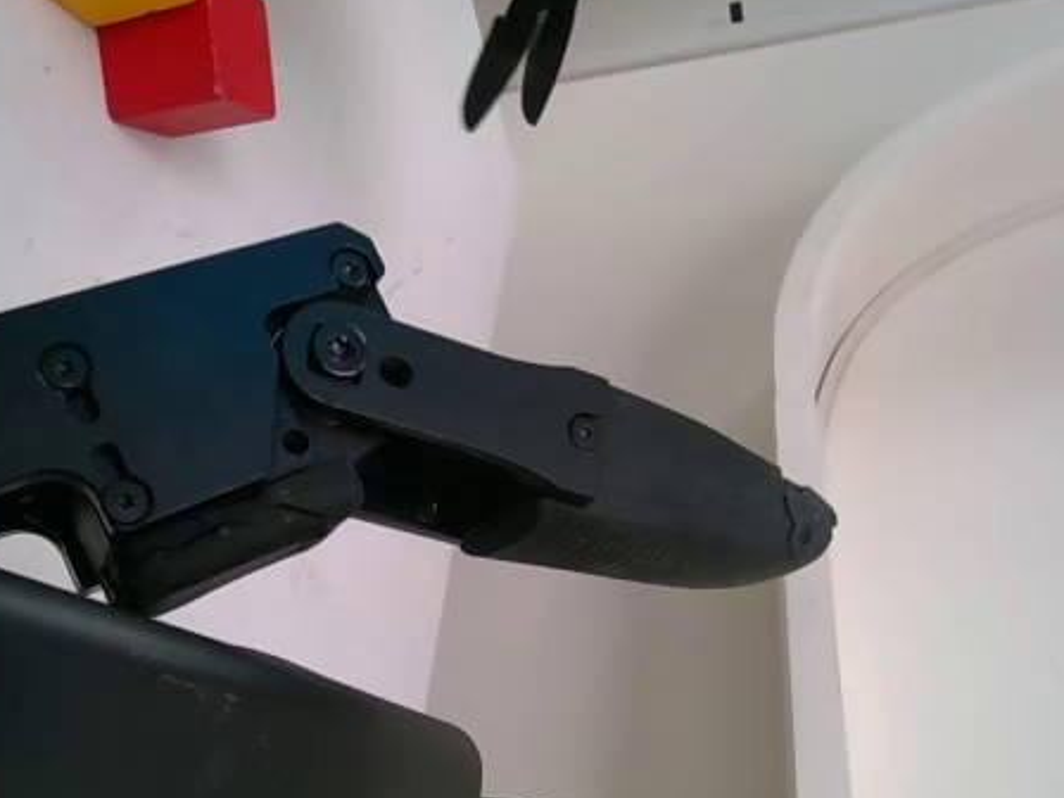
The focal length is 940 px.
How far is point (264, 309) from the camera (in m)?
0.088
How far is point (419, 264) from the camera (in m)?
0.672
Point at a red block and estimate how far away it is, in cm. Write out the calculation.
Location: (186, 70)
Edges: (104, 63), (268, 39)
Size in pixels = sqrt((268 - 104)^2 + (63 - 39)^2) = 166 px
Physical size: about 6.4 cm
Distance = focal length * physical size / size in pixels = 940 * 6.4 / 166 = 36.2 cm
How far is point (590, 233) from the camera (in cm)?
114.3
